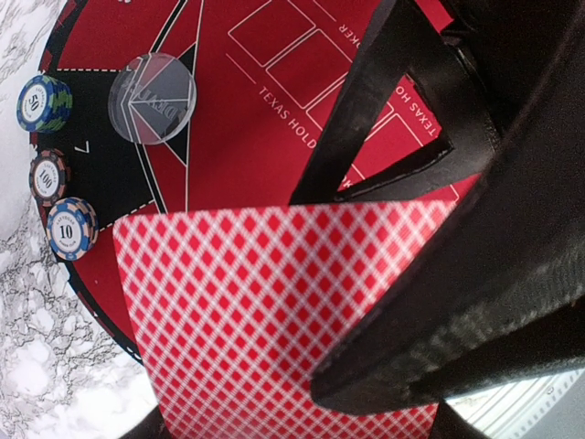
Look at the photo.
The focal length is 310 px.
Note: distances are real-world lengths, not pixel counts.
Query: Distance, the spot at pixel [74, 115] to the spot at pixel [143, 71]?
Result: roughly 6.5 cm
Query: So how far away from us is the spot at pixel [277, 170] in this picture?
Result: roughly 18.6 cm
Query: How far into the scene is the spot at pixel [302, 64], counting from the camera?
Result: roughly 17.5 cm
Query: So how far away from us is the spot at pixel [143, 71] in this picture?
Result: roughly 16.5 cm
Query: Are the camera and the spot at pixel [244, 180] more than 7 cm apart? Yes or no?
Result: yes
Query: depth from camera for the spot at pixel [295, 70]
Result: roughly 17.5 cm
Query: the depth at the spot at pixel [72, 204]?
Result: roughly 16.7 cm
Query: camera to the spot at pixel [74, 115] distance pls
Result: roughly 17.2 cm
